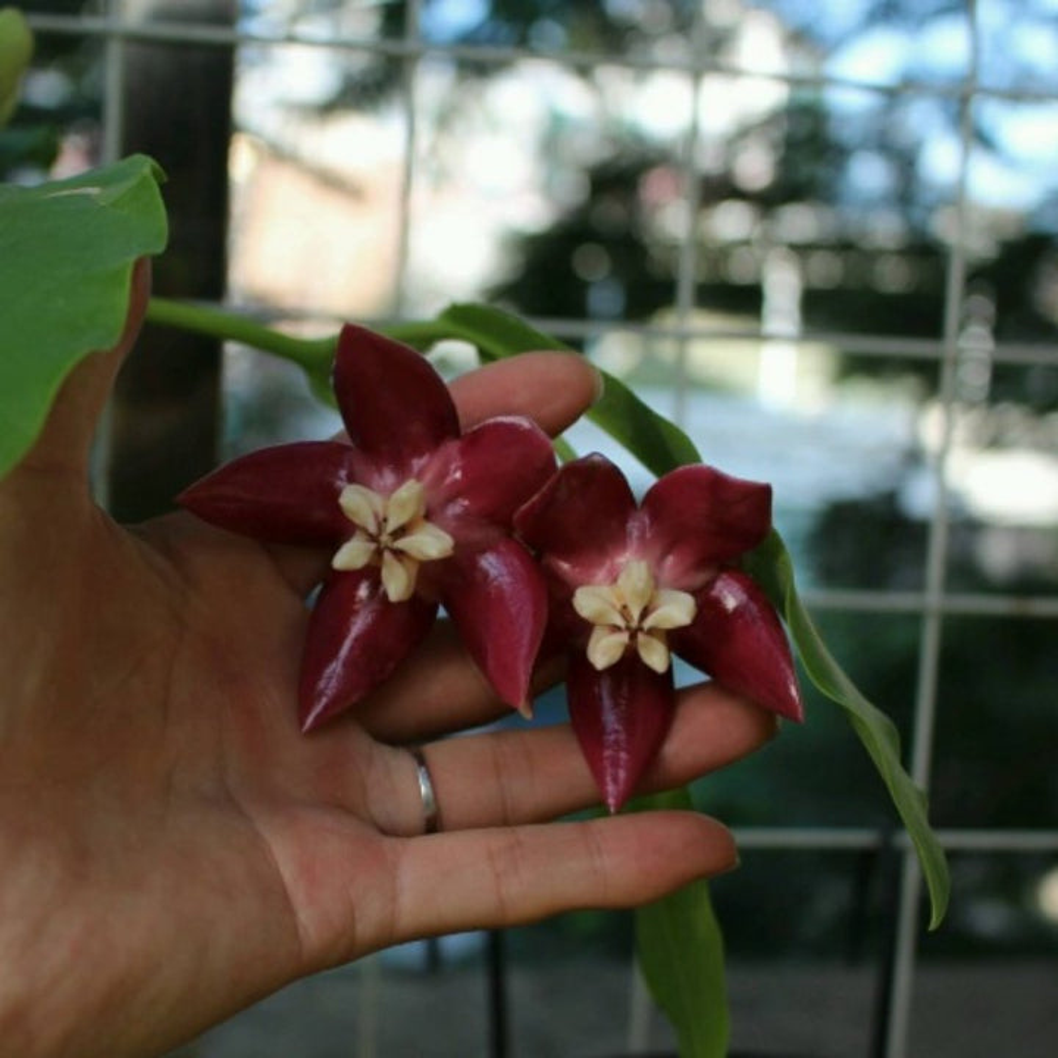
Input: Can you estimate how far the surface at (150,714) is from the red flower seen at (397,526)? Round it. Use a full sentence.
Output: The actual distance between the red flower seen at (397,526) and the surface at (150,714) is close to 6 centimeters.
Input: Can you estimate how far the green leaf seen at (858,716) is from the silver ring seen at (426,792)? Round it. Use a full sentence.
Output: The actual distance between the silver ring seen at (426,792) and the green leaf seen at (858,716) is close to 10 centimeters.
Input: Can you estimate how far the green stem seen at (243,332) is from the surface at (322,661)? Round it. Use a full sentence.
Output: The actual distance between the surface at (322,661) and the green stem seen at (243,332) is close to 7 centimeters.
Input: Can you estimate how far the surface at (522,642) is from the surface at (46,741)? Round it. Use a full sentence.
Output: The actual distance between the surface at (46,741) and the surface at (522,642) is close to 9 centimeters.
